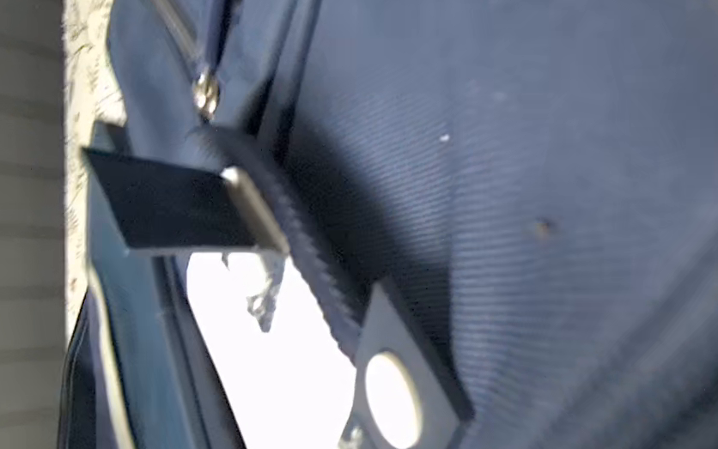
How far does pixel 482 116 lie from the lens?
0.07 metres

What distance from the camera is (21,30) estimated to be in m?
0.68

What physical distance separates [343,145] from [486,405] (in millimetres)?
58

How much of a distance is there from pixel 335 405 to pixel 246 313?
4.0 centimetres

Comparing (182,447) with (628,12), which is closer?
(628,12)

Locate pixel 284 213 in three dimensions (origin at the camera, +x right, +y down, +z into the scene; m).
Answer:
(-0.013, -0.002, 0.124)

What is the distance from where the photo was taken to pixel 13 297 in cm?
64.2

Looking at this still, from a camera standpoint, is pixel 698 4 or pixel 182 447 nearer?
pixel 698 4

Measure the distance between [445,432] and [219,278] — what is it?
0.296ft

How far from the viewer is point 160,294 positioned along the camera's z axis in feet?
0.62

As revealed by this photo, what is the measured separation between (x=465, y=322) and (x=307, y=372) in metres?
0.05

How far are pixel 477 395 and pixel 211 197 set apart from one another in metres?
0.08

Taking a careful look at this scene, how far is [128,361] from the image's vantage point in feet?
0.70

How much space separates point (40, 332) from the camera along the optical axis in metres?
0.65

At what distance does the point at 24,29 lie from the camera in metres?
0.68

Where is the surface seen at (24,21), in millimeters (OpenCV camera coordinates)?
(-313, -183, 679)

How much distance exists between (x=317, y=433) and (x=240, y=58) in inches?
3.44

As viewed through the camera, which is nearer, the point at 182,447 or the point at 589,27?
the point at 589,27

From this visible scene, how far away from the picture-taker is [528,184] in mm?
65

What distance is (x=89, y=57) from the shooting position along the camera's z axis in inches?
22.73

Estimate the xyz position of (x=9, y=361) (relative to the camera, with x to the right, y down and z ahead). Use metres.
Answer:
(-0.315, 0.125, 0.632)
